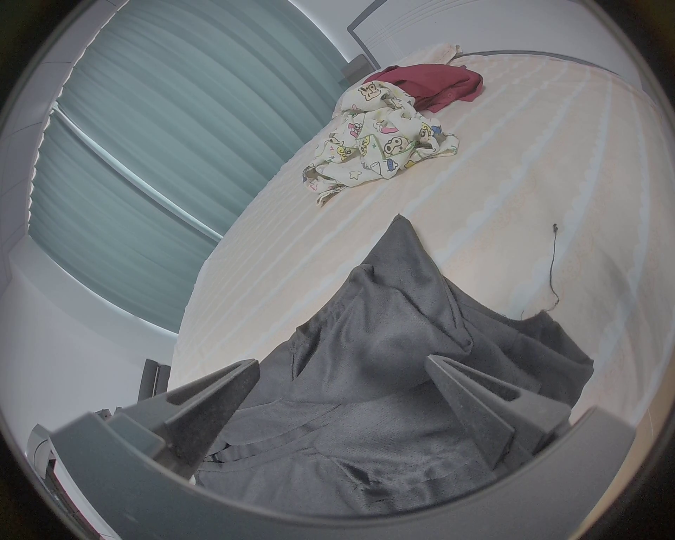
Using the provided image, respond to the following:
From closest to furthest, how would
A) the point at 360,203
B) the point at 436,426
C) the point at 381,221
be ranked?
the point at 436,426
the point at 381,221
the point at 360,203

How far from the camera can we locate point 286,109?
1061 mm

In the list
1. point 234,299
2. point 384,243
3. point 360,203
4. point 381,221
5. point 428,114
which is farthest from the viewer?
point 234,299

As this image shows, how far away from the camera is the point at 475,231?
14.6 centimetres

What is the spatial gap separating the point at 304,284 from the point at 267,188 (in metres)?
0.903

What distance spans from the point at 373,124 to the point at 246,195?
1.397 meters

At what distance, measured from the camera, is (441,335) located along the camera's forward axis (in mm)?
108

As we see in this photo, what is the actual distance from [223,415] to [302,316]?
182 mm

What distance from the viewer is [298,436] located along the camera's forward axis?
13.6cm

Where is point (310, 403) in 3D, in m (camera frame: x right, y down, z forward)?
(-0.025, 0.125, 0.147)

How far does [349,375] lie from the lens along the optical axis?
13.3cm

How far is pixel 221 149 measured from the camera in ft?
3.466

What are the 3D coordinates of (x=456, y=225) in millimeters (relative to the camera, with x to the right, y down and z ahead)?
(121, -45, 162)

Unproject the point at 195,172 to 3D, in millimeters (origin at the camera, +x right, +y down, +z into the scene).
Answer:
(-1086, -751, 1073)

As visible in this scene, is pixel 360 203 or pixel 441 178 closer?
pixel 441 178

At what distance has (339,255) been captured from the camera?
24.9cm

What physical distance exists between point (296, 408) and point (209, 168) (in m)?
1.615

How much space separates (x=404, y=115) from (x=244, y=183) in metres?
1.419

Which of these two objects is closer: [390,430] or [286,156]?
[390,430]

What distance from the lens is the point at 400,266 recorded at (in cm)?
16.5

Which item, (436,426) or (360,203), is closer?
(436,426)

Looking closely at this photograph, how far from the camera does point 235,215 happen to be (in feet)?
4.556

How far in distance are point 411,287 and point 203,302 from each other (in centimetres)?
83.5
